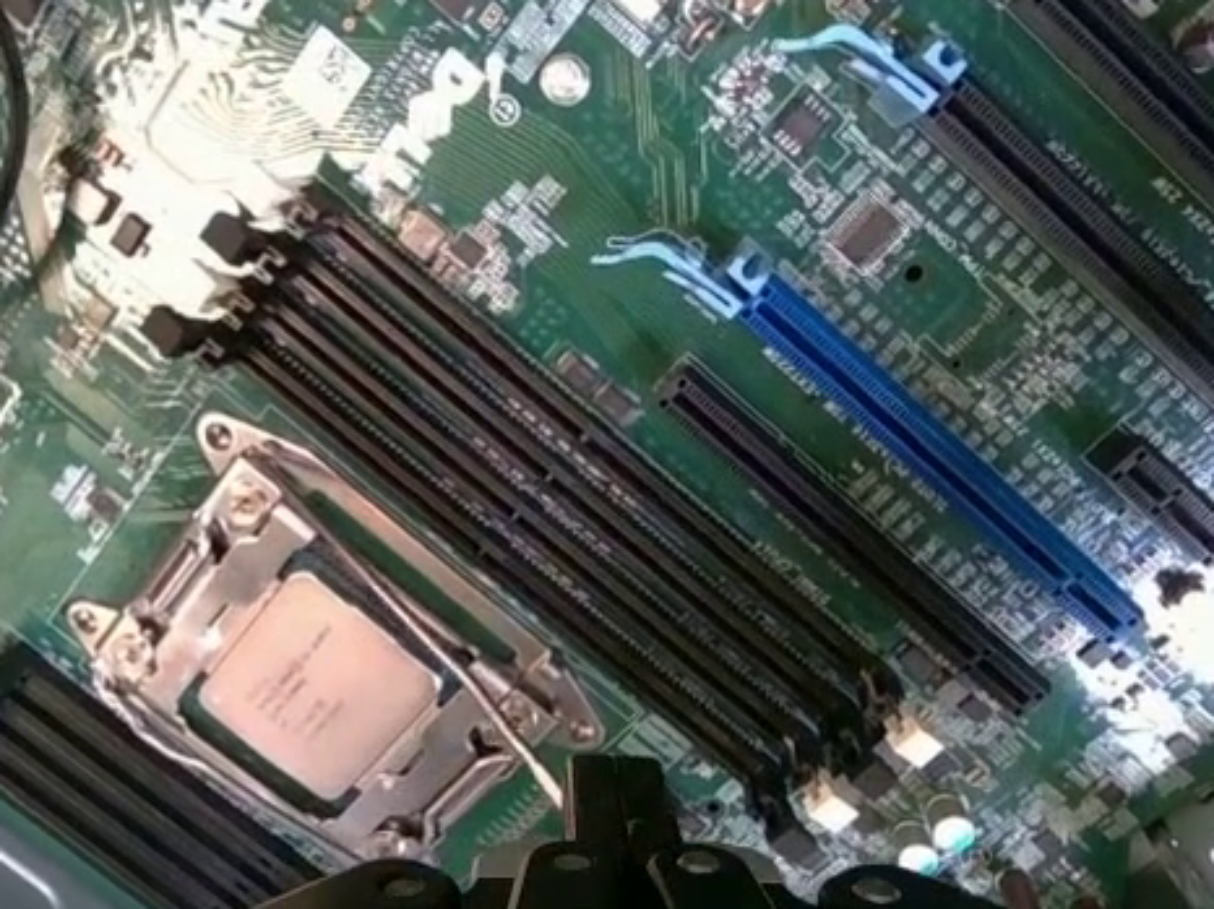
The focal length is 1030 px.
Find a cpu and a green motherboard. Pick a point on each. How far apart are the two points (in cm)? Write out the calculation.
Cpu: pixel (306, 694), depth ≈ 21.2 cm
Green motherboard: pixel (16, 399), depth ≈ 20.8 cm
Gap across the image ≈ 8.4 cm
Depth gap = 21.2 - 20.8 = 0.4 cm
Distance = √(gap across the image² + depth gap²) = √(8.4² + 0.4²) = 8.4 cm
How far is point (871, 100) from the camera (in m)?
0.165
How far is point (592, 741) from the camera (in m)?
0.212
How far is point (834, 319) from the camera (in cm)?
17.8
